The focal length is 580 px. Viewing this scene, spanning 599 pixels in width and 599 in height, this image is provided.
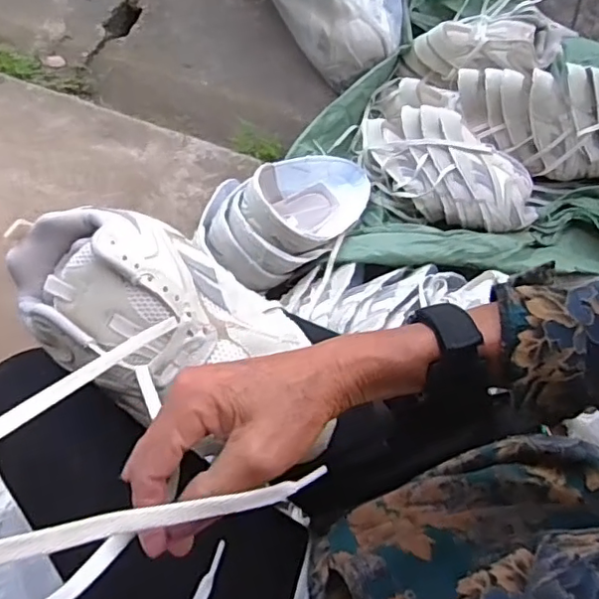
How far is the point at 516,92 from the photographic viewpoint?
0.772 m

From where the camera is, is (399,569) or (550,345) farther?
(399,569)

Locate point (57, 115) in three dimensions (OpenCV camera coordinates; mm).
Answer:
(-408, -314, 983)

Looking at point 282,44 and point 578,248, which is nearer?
point 578,248

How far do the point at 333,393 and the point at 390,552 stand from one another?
135 millimetres

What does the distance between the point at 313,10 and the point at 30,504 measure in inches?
31.59

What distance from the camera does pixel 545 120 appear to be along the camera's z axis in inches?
31.21

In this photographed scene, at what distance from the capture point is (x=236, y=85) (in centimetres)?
100.1

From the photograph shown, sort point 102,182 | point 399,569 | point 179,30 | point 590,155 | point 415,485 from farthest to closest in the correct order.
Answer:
point 179,30
point 102,182
point 590,155
point 415,485
point 399,569

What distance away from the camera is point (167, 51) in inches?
41.49

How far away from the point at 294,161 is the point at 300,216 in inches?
3.25

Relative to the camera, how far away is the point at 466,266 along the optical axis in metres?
0.811

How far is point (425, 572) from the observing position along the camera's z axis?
14.35 inches

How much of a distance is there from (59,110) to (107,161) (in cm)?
13.4

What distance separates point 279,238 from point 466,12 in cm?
54.1

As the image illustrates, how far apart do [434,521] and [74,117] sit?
878 millimetres

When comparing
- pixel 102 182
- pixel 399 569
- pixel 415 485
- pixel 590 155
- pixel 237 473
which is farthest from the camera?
pixel 102 182

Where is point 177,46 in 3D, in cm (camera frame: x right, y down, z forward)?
(-23.0, -47.8, 105.7)

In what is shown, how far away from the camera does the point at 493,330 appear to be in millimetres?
309

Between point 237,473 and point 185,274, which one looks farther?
point 185,274

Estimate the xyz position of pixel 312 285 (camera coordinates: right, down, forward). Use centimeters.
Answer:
(2.0, -2.2, 80.0)

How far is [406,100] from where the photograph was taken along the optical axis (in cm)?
86.1

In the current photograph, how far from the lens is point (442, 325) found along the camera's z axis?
1.007 ft
